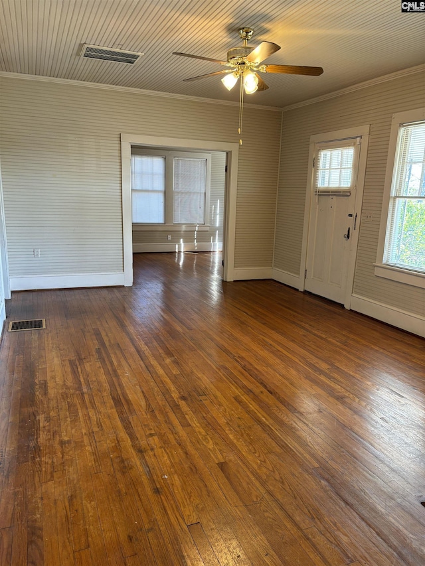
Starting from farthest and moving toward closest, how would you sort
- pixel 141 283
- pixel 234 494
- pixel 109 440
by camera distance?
1. pixel 141 283
2. pixel 109 440
3. pixel 234 494

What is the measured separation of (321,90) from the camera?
537 cm

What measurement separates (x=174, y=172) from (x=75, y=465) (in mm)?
8531

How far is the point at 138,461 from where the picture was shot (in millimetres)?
2246

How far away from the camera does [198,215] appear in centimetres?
1027

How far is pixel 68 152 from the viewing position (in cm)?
565

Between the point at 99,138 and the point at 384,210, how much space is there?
4115 mm

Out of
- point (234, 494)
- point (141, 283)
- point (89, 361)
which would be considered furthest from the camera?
point (141, 283)

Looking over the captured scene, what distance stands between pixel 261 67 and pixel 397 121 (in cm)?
204

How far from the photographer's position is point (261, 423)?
8.75ft

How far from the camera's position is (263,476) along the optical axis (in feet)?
7.09

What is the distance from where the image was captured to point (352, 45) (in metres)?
3.77

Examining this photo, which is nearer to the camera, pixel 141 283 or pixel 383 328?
pixel 383 328

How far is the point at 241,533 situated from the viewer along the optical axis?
1.78 meters

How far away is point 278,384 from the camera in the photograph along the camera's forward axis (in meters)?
3.23

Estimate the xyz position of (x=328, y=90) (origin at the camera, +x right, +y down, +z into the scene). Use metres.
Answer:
(1.60, -2.66, 5.37)

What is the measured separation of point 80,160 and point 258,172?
9.70 ft

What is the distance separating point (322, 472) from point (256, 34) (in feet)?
12.1

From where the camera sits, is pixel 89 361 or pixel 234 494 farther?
pixel 89 361

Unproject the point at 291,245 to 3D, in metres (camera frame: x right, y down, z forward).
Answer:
(1.37, -0.66, 6.73)

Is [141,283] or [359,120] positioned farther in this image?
[141,283]

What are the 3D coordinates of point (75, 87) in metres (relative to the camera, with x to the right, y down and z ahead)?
(-1.94, -2.77, 5.49)

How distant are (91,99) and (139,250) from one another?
15.0 ft
